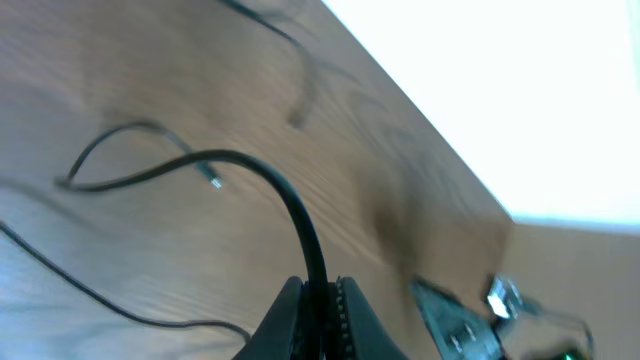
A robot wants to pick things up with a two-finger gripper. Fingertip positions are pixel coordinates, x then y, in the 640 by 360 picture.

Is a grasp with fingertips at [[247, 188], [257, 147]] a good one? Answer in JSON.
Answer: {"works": true}

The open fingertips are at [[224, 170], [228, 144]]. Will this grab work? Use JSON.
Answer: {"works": true}

